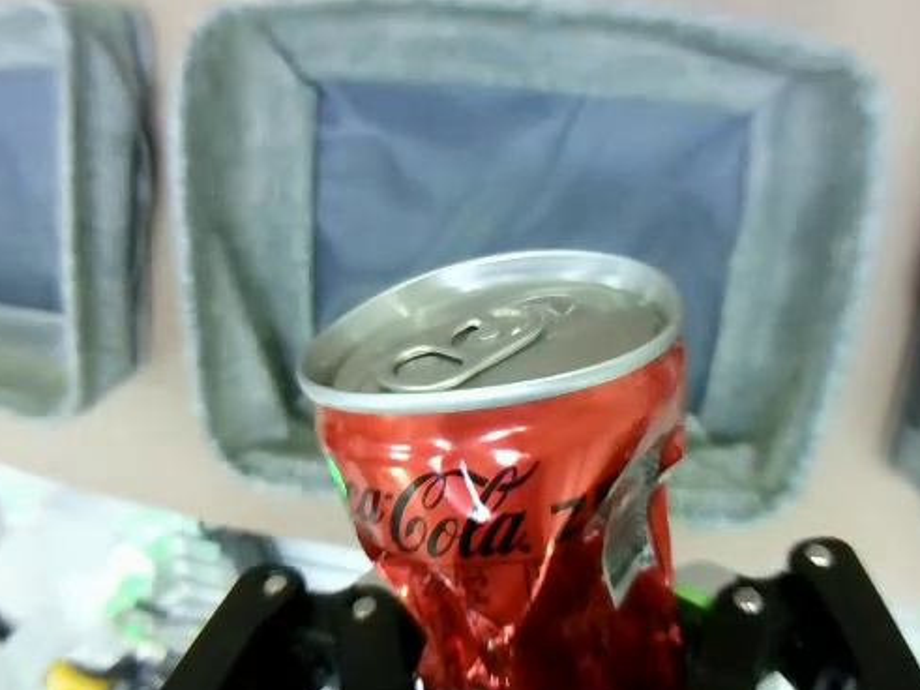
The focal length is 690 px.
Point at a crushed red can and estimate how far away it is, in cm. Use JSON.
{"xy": [503, 396], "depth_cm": 9.7}
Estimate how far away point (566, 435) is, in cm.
9.9
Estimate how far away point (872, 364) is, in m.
0.35
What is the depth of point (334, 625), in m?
0.11
